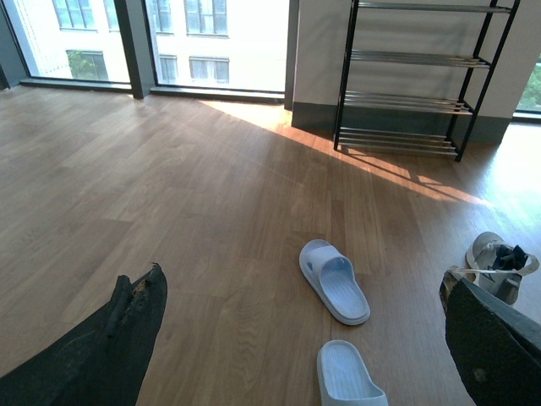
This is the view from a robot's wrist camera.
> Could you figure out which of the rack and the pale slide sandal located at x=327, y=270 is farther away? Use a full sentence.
As for the rack and the pale slide sandal located at x=327, y=270, the farther away is the rack.
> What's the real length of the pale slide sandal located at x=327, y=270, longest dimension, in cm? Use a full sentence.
The longest side of the pale slide sandal located at x=327, y=270 is approximately 22.5 centimetres.
